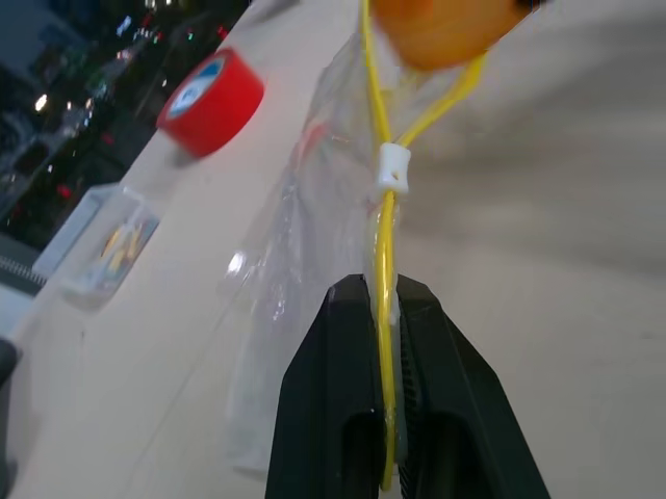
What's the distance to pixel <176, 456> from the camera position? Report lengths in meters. Its depth is about 0.196 meters.
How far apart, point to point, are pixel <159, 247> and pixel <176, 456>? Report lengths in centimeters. About 20.0 centimeters.
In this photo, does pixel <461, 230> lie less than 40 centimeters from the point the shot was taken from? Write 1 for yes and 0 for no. 1
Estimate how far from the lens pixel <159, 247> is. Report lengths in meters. It's roughly 0.351 meters from the lens.
